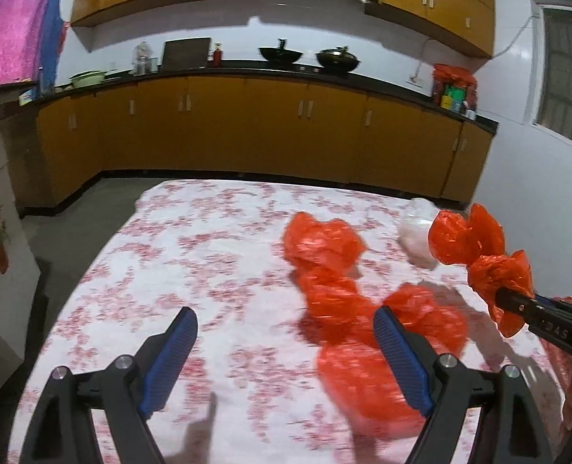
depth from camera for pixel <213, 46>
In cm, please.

156.2

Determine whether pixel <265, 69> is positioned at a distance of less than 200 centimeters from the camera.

yes

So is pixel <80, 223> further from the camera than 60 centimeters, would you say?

yes

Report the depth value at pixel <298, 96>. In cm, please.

137.8

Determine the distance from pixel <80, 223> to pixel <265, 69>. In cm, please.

139.8

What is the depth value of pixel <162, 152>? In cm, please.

152.0

